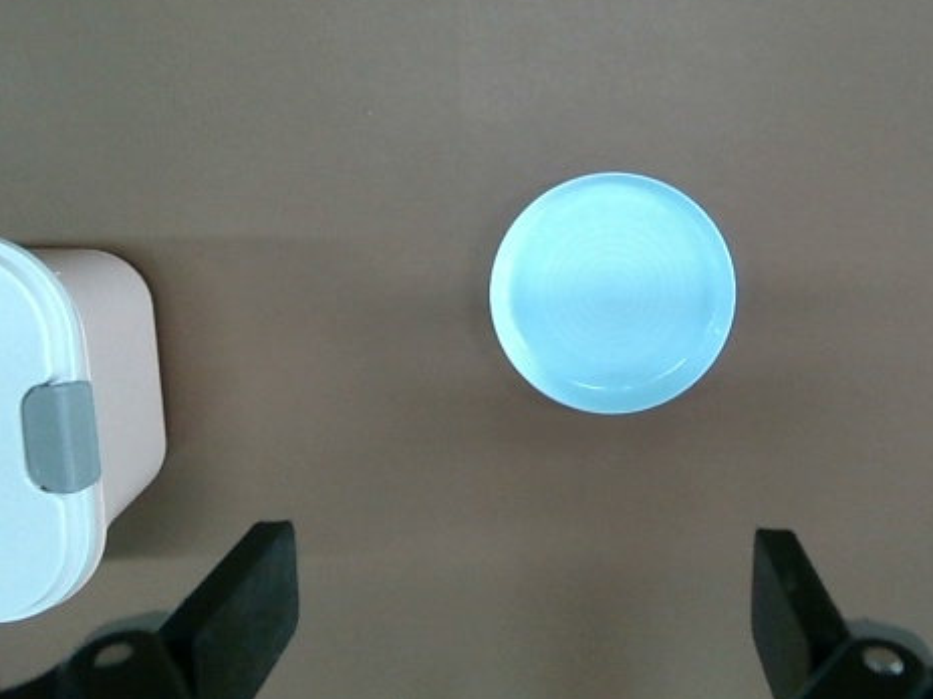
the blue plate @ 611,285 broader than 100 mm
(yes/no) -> yes
